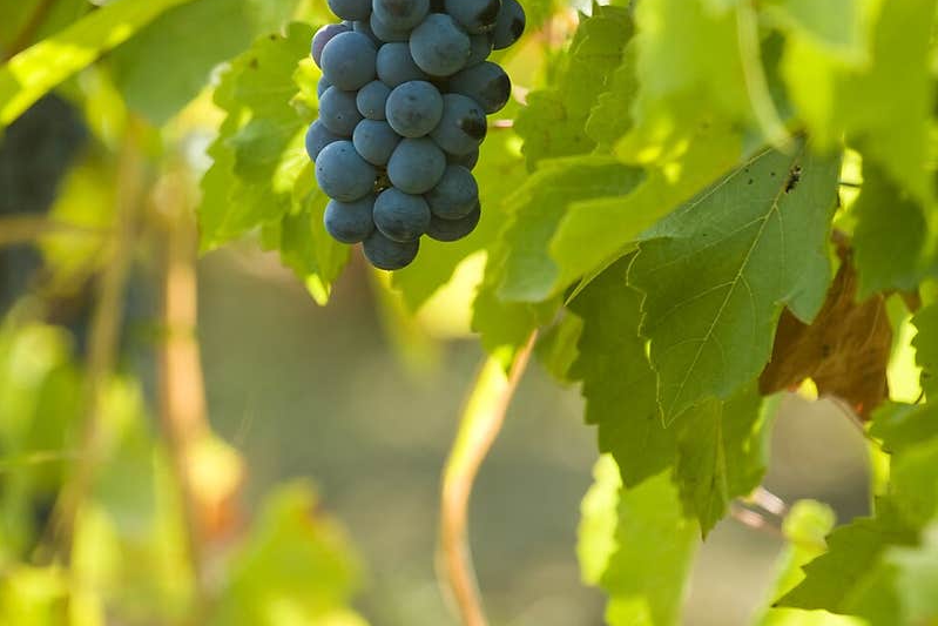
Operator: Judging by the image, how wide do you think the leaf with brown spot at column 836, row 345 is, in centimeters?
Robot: About 4.9 cm, judging by the image.
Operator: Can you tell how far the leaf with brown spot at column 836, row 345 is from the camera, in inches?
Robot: 32.1 in, roughly.
